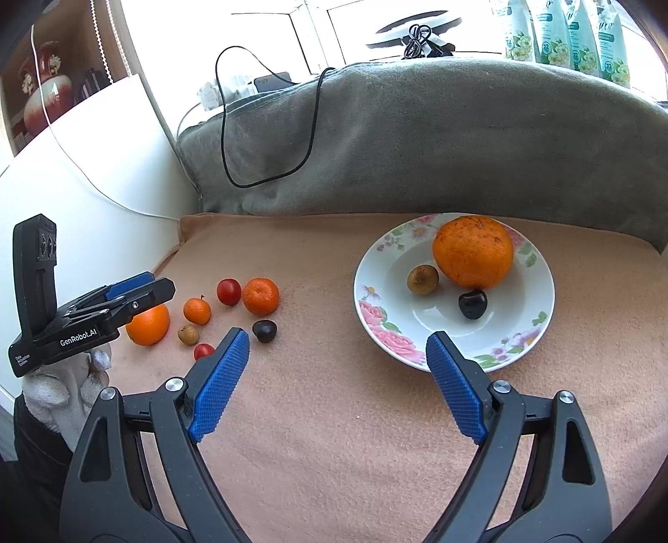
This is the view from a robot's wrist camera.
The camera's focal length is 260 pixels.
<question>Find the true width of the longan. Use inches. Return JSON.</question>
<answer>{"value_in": 1.1}</answer>
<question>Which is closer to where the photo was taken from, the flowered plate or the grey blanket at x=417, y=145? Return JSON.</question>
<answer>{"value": "flowered plate"}</answer>
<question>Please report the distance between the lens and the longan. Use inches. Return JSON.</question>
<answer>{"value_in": 8.4}</answer>
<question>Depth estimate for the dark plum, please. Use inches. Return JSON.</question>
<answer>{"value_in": 7.2}</answer>
